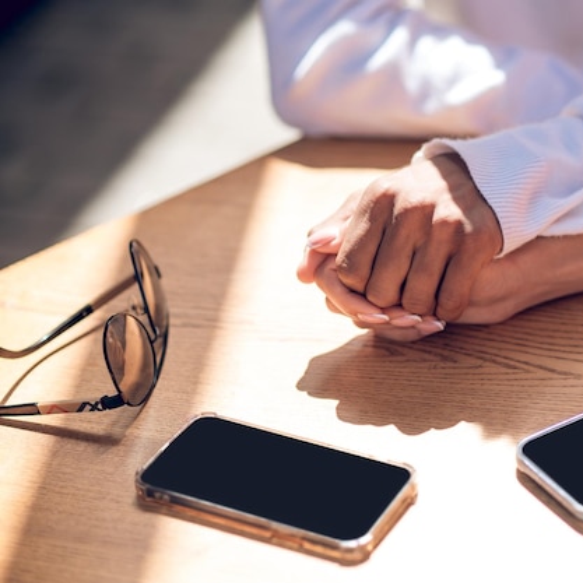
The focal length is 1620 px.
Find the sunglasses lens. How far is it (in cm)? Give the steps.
Position in the image: (150, 288)
Edges: (134, 241), (164, 333)
Apparent span = √((164 − 134)² + (333 − 241)²) = 97 px
Real span ≈ 5.5 cm
Distance from the camera = focal length × real span / apparent span = 1620 × 5.5 / 97 = 91.9 cm
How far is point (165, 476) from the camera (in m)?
0.79
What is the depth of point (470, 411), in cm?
83.1
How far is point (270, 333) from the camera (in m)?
0.90
